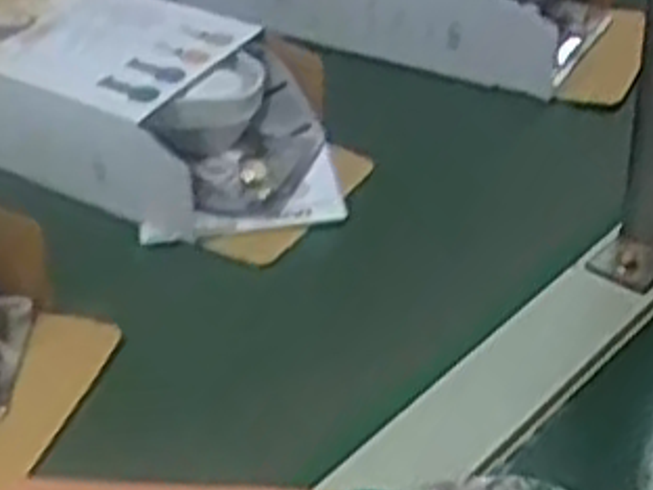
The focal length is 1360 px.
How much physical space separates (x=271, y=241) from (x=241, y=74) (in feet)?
0.25

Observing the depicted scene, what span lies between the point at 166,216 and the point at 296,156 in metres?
0.07

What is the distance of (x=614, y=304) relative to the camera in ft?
1.77

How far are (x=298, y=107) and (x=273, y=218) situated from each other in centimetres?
6.1

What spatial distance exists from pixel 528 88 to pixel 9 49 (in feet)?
0.77

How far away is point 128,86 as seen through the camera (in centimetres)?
57.1

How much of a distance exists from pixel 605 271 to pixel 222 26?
0.20 metres

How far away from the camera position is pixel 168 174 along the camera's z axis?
0.56 meters

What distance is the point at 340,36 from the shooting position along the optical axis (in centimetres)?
66.4

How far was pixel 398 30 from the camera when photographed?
64.3cm

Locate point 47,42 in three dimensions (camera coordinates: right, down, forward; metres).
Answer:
(-0.121, -0.088, 0.598)

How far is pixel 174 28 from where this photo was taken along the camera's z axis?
23.83 inches

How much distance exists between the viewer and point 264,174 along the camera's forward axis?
590 mm

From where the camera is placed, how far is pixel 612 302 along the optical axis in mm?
542

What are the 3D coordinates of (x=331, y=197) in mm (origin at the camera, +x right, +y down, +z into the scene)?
(2, -20, 580)

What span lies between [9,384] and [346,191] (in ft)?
0.56

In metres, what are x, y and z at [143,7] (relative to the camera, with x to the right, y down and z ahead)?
(-0.082, -0.107, 0.619)

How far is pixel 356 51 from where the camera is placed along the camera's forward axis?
0.66m
